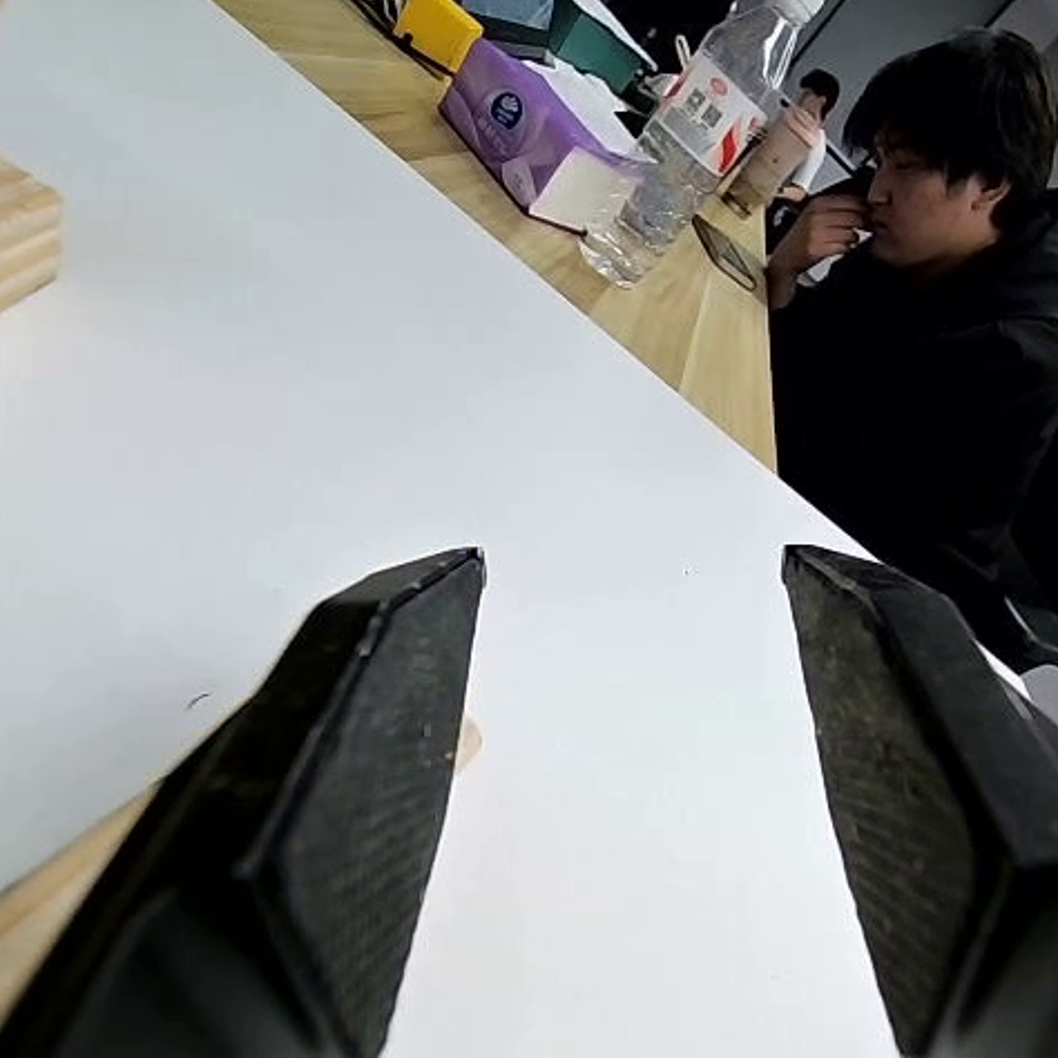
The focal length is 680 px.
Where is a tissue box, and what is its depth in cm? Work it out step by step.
Position in the image: (536, 148)
Endpoints: (460, 72), (600, 207)
Size in pixels = sqrt((600 - 460)**2 + (207 - 72)**2) = 194 px
Real size ~ 13.9 cm
Depth = focal length * real size / size in pixels = 680 * 13.9 / 194 = 48.7 cm
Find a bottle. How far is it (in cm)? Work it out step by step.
Position in the image: (715, 108)
Endpoints: (664, 98), (742, 151)
Size in pixels = sqrt((742 - 664)**2 + (151 - 98)**2) = 94 px
Real size ~ 6.3 cm
Depth = focal length * real size / size in pixels = 680 * 6.3 / 94 = 45.6 cm
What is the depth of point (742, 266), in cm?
99.6
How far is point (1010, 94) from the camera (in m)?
0.780
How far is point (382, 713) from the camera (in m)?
0.067
